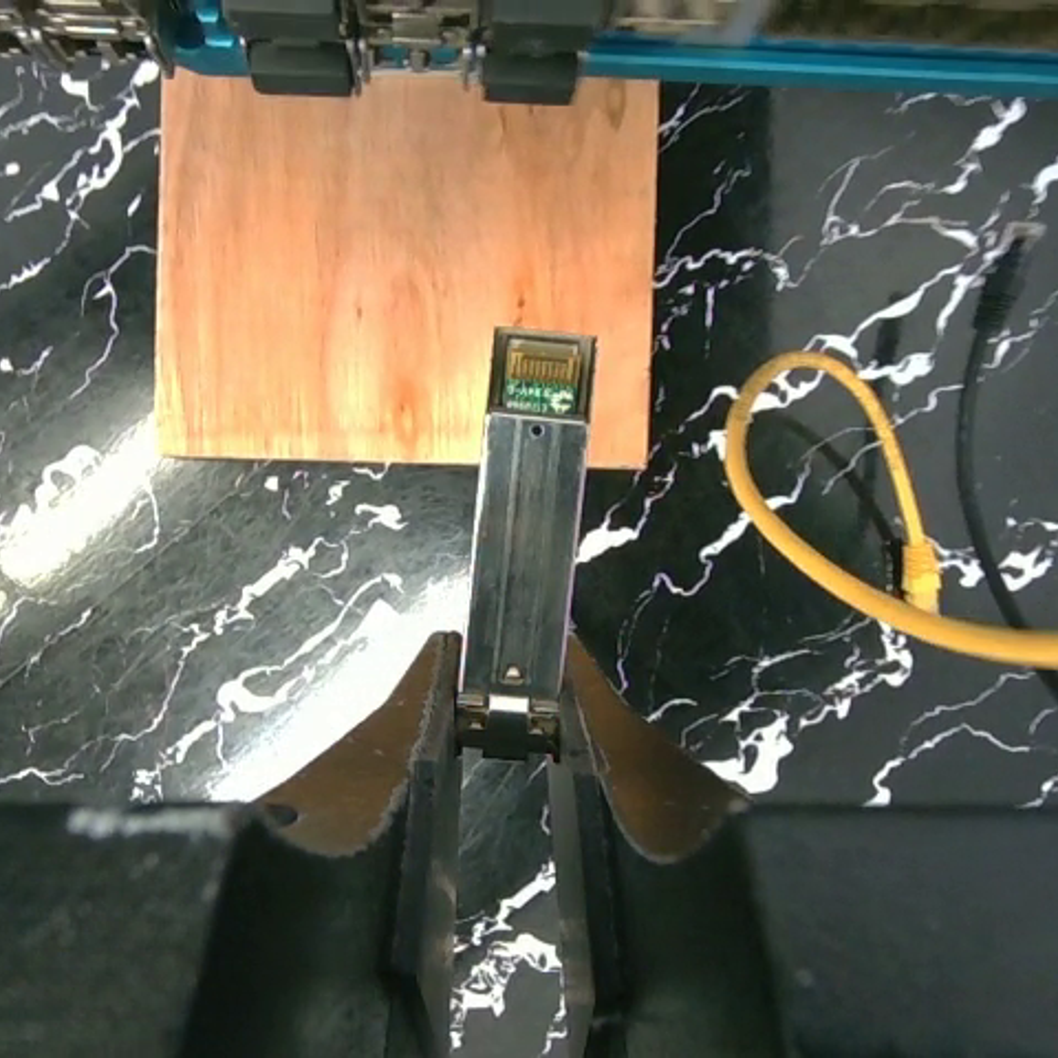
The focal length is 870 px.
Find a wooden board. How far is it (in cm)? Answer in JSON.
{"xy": [353, 241], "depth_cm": 38.4}
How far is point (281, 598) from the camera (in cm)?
40.3
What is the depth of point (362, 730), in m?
0.100
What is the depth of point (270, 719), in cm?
40.5
